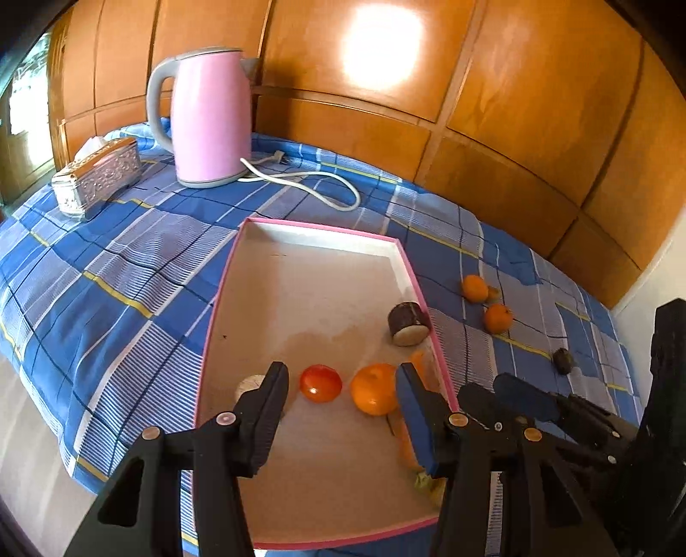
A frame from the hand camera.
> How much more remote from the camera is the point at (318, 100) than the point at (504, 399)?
It's 26.3 centimetres farther away.
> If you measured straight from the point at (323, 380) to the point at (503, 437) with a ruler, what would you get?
Just about 13.2 centimetres.
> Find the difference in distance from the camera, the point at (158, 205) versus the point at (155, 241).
The point at (158, 205) is 5.2 centimetres farther back.
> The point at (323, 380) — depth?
The point at (323, 380) sits about 18.0 centimetres away.
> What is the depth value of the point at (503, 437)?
I'd estimate 6.7 centimetres.
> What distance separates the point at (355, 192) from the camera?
Roughly 41.5 centimetres.
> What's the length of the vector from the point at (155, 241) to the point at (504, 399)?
approx 39.9 centimetres
